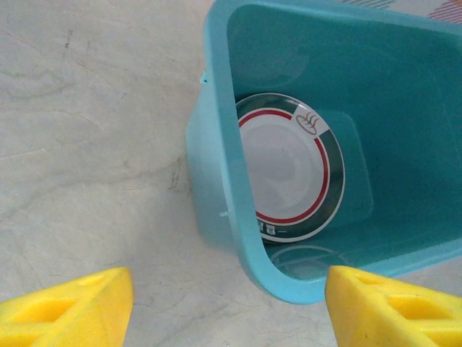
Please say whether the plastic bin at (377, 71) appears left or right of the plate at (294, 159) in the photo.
right
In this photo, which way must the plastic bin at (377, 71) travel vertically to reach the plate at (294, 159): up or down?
down
